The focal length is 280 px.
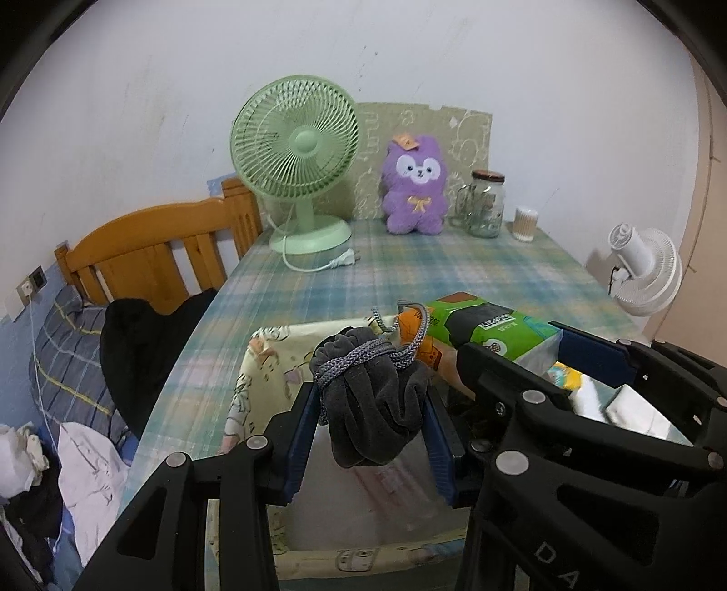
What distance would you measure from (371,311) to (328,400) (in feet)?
0.859

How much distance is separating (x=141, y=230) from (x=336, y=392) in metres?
0.830

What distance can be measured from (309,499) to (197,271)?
719mm

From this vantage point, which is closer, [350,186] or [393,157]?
[393,157]

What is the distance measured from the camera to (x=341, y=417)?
104 mm

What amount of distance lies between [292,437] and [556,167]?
0.819 meters

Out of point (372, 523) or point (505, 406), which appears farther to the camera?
point (372, 523)

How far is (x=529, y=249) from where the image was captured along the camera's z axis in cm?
51.3

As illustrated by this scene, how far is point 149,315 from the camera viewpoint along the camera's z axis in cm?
60.9

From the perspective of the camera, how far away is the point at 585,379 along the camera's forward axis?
0.753 feet

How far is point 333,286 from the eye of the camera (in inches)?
16.35

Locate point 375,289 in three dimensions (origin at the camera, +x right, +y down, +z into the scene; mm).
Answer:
(13, -41, 404)

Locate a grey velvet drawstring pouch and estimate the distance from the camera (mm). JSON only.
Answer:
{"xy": [373, 400], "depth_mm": 105}

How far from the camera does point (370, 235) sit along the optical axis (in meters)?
0.559

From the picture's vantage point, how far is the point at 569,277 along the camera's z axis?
42.8 centimetres

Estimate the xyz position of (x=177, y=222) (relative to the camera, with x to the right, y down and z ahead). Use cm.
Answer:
(-49.7, -24.9, 58.1)

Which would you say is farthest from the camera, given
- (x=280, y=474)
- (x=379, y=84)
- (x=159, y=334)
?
(x=159, y=334)

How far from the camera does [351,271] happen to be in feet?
1.473

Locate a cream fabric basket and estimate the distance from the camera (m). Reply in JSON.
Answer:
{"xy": [255, 364], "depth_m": 0.173}
